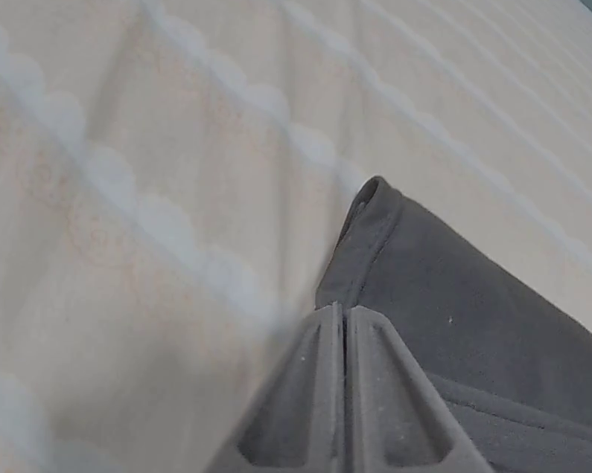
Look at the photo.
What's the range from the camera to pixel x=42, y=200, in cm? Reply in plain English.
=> The z-distance from the camera to pixel x=42, y=200 is 12.4 centimeters.
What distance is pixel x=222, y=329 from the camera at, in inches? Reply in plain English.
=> From the viewpoint of this photo, pixel x=222, y=329 is 5.4 inches away.
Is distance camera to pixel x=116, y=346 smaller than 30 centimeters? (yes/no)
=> Yes.
